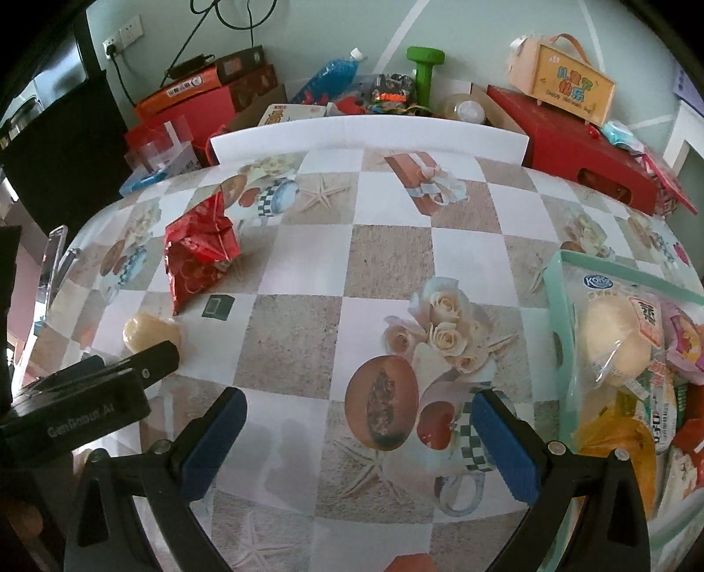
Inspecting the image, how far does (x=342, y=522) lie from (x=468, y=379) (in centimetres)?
10.4

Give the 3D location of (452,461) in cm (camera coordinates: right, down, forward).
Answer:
(5.0, 7.8, 11.9)

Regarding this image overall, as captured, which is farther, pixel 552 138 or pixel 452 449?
pixel 552 138

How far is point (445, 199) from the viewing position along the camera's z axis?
8.22 inches

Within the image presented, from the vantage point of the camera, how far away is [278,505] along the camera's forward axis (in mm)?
112

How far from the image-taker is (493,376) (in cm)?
14.1

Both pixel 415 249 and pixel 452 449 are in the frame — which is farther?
pixel 415 249

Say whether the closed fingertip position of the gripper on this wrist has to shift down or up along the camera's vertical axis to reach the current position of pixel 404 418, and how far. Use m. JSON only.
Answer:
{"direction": "down", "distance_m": 0.020}

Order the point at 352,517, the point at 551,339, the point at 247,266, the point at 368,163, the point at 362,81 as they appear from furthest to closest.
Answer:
the point at 362,81
the point at 368,163
the point at 247,266
the point at 551,339
the point at 352,517

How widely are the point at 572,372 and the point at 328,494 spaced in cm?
14.6

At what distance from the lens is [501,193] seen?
210 millimetres

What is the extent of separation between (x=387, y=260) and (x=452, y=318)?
0.060m

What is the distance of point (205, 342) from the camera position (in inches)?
6.45

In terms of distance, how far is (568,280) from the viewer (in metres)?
0.138

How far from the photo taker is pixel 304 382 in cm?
14.8

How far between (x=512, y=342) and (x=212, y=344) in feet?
0.639

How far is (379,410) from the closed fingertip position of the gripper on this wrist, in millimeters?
21

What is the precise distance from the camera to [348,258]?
0.188 m

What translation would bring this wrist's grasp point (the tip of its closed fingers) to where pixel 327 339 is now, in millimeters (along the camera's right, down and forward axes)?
(-18, -20, 31)

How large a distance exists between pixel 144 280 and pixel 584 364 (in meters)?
0.340

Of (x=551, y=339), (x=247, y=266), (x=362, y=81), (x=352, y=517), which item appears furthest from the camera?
(x=362, y=81)

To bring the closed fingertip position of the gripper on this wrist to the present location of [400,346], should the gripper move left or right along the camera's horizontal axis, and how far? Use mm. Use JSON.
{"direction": "right", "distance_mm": 24}

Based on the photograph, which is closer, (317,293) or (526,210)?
(317,293)

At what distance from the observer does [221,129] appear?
0.951 feet

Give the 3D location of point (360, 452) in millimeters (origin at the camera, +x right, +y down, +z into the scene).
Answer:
(2, 73, 126)

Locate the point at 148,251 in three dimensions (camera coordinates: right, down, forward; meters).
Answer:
(-0.215, -0.061, 0.215)

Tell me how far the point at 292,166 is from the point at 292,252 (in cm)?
11.4
